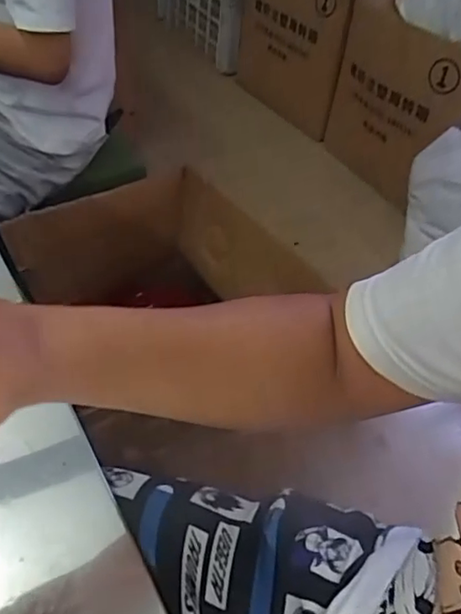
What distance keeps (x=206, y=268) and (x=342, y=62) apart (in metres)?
1.128

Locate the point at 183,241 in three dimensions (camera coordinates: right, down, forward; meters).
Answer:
(-0.092, -0.123, 1.152)

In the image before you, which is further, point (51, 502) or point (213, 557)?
point (51, 502)

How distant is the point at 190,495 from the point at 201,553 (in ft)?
0.203

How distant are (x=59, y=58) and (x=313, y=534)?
704 millimetres

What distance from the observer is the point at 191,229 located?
1134 mm

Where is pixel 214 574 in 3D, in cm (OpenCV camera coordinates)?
(-1.5, 23.7, 52.4)

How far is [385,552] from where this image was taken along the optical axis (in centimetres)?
50.2

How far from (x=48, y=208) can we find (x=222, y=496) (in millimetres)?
615

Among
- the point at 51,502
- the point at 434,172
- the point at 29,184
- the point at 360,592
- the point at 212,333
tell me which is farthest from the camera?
the point at 434,172

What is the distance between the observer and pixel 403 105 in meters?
1.762

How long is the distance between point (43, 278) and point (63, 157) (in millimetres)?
217

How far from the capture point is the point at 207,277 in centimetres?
124.5

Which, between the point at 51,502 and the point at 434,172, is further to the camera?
the point at 434,172

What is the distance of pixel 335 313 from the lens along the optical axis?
0.403 m

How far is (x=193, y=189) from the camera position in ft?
3.703

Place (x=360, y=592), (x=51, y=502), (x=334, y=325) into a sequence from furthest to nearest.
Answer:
(x=51, y=502)
(x=360, y=592)
(x=334, y=325)

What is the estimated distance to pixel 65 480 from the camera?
2.121 ft

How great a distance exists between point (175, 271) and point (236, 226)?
15.3 cm

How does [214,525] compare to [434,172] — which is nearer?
[214,525]

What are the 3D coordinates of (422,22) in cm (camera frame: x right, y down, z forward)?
(53.8, -80.2, 174.8)

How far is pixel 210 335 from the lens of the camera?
33.4 cm

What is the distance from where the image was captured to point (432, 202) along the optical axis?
1555 mm
